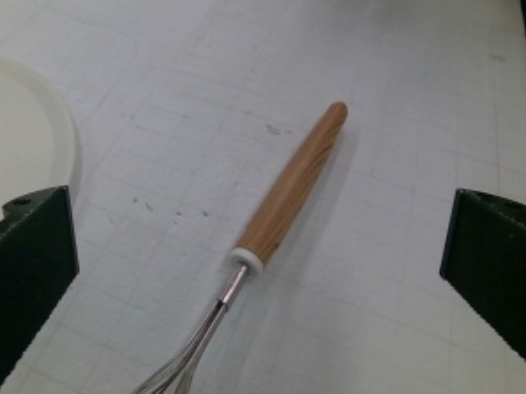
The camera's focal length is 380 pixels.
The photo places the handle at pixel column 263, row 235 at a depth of 18 cm.
